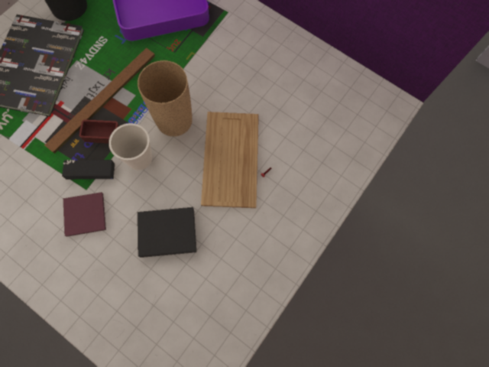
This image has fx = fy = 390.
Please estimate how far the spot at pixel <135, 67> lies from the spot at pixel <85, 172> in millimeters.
257

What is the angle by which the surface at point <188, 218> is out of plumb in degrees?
90

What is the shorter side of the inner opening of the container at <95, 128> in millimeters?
33

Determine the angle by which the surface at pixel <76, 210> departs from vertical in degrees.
90

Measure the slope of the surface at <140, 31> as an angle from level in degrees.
90

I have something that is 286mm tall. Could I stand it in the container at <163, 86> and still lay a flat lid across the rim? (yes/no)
no

